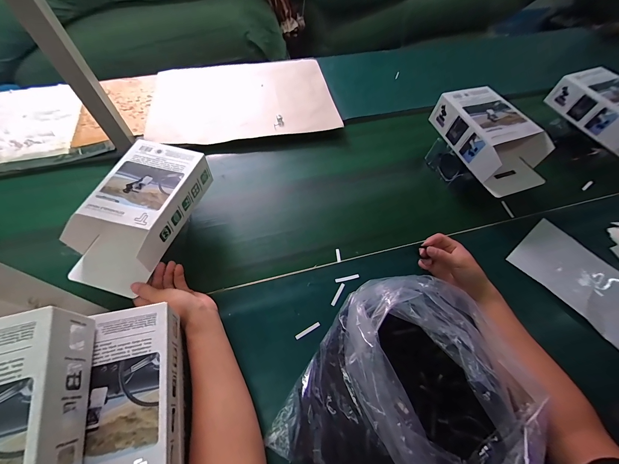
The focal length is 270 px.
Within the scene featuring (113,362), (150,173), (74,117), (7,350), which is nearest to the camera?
(7,350)

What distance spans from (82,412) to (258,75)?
2.910ft

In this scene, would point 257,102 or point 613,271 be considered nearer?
point 613,271

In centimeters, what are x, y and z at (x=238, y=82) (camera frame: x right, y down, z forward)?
(-21.4, -45.2, 80.2)

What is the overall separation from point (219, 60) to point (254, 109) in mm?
845

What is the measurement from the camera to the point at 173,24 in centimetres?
123.2

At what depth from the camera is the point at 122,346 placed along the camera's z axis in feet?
0.96

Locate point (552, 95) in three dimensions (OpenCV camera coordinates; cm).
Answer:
(66.2, -37.2, 72.1)

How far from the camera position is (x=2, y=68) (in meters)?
1.18

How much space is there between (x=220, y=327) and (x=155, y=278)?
142 mm

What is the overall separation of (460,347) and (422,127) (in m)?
0.53

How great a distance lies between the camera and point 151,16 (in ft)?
3.98

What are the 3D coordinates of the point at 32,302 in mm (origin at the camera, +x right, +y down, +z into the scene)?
(-305, 78, 292)

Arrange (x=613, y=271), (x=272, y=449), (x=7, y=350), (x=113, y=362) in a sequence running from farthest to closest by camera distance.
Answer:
(x=613, y=271), (x=272, y=449), (x=113, y=362), (x=7, y=350)

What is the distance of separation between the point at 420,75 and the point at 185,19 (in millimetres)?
1113

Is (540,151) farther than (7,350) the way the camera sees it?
Yes

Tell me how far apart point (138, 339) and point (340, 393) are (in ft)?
0.82

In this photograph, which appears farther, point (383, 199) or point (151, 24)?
point (151, 24)

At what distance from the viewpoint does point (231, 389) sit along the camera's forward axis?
1.159ft

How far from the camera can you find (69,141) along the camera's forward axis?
0.65 metres

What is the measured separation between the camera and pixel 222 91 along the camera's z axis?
2.530ft

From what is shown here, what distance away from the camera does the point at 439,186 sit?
65.1cm

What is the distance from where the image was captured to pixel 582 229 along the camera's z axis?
0.57 meters
